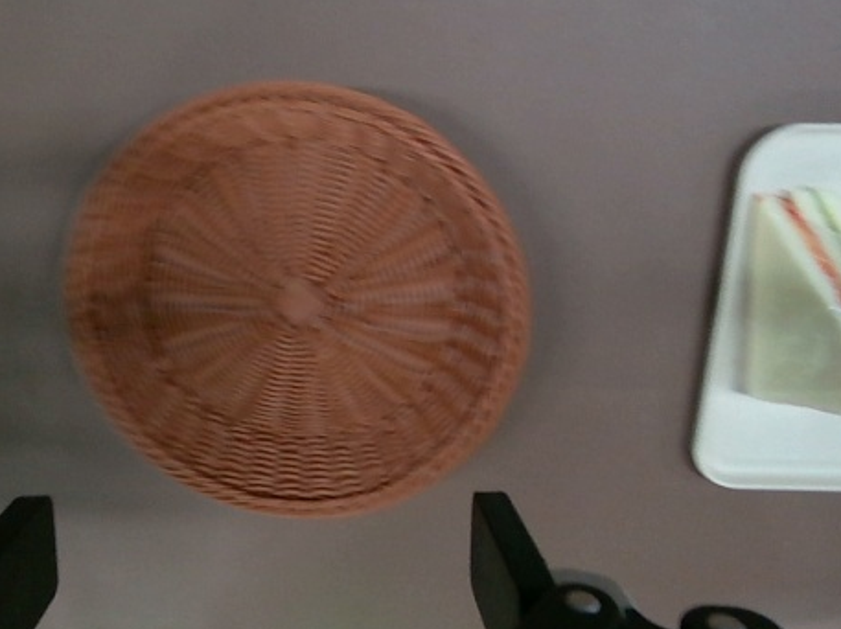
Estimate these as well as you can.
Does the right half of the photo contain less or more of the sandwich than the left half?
More.
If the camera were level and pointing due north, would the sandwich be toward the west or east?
East.
